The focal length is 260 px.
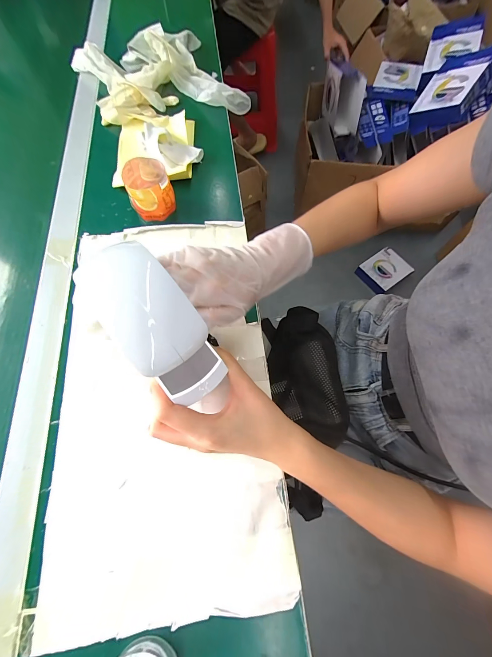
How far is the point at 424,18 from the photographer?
1290mm

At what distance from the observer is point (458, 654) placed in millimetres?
795

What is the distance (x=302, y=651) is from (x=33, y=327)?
435 millimetres

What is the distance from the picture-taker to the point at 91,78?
511mm

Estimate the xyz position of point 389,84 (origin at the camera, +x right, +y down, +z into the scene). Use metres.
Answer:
(0.539, -0.917, 0.994)

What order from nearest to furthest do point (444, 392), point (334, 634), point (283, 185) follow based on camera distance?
point (444, 392), point (334, 634), point (283, 185)

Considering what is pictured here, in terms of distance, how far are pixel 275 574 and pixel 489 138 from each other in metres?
0.418

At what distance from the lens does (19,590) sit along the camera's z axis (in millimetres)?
240

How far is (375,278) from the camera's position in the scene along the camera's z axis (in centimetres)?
115.9

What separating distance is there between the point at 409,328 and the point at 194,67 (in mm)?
624

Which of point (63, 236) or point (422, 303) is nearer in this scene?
point (422, 303)

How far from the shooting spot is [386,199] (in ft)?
1.062

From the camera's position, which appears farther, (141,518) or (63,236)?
(63,236)

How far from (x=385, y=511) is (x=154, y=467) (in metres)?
0.234

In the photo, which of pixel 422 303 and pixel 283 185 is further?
pixel 283 185

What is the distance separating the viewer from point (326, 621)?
838mm

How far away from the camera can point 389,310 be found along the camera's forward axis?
449mm

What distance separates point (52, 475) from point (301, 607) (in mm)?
271

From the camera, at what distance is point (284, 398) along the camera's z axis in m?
0.447

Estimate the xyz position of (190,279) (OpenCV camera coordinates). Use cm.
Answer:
(-4.9, -4.3, 23.5)

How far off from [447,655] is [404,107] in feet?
5.934

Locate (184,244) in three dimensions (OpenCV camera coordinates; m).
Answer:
(-0.091, -0.124, 0.390)

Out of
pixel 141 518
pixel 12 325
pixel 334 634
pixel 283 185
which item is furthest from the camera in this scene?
pixel 283 185
